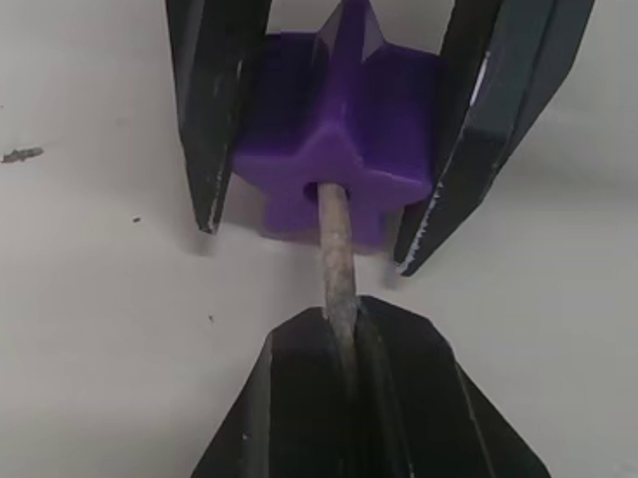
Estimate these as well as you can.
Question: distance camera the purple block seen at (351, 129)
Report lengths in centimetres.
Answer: 9.9 centimetres

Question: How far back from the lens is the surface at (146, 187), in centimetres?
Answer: 12.1 centimetres

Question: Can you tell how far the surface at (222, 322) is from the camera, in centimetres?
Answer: 11.1 centimetres

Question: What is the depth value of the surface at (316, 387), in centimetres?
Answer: 7.0 centimetres

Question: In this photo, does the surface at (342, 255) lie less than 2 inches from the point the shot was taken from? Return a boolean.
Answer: false

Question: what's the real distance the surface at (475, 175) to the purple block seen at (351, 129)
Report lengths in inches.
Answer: 0.8 inches

